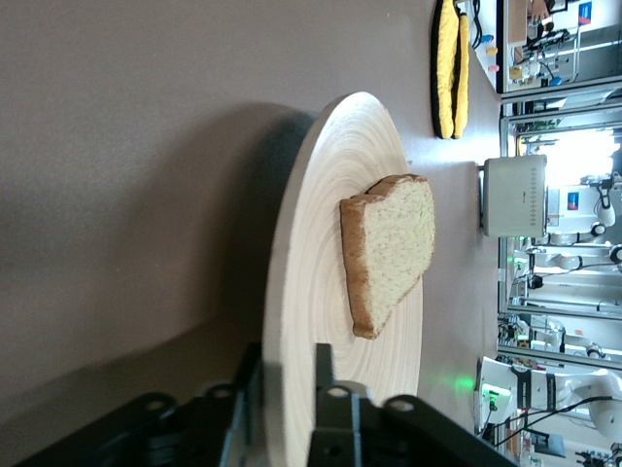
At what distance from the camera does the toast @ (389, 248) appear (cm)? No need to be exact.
31 centimetres

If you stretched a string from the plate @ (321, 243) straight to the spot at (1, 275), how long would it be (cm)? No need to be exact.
16 centimetres

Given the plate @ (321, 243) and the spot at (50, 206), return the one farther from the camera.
the plate @ (321, 243)

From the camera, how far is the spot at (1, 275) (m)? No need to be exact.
0.12 metres

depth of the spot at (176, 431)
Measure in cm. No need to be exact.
11 centimetres

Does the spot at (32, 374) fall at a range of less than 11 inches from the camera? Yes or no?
yes

